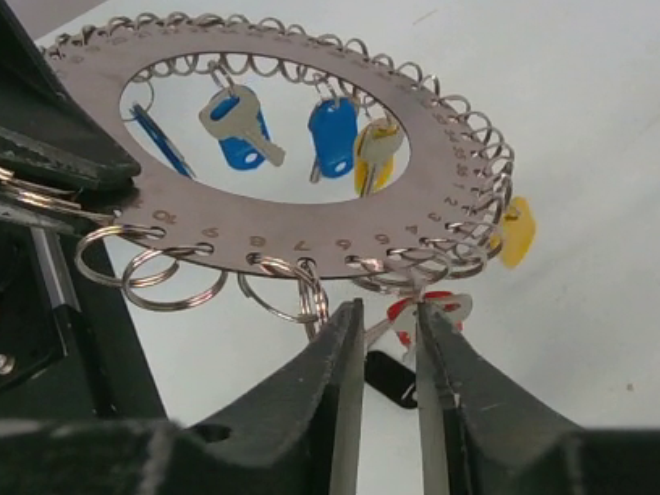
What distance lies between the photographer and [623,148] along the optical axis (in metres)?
0.412

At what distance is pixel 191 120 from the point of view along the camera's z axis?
542 millimetres

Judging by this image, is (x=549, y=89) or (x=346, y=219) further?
(x=549, y=89)

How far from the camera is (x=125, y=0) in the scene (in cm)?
64.7

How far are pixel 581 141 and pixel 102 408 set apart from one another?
1.209ft

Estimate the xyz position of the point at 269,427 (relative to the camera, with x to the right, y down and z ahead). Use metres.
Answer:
(-0.007, 0.022, 0.078)

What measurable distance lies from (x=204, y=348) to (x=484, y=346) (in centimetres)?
18.6

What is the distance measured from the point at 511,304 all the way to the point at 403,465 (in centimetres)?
11.6

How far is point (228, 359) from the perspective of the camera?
1.395ft

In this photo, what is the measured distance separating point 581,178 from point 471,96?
10.9 cm

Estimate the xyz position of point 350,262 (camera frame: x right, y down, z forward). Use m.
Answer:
(0.005, 0.004, 0.165)

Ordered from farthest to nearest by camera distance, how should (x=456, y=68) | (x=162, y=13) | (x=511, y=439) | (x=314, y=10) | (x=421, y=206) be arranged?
1. (x=162, y=13)
2. (x=314, y=10)
3. (x=456, y=68)
4. (x=421, y=206)
5. (x=511, y=439)

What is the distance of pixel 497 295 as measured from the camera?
1.280ft

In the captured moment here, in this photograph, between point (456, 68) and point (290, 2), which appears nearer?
point (456, 68)

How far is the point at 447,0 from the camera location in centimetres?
52.5

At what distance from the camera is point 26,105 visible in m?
0.160

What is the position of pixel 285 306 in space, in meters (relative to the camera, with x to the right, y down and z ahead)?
(-0.029, 0.040, 0.431)

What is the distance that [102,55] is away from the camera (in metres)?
0.198

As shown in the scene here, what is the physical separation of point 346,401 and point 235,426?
0.034 meters

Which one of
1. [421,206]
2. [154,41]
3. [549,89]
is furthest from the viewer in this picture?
[549,89]

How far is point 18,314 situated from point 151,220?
14.71 inches

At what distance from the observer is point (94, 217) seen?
14.8 centimetres
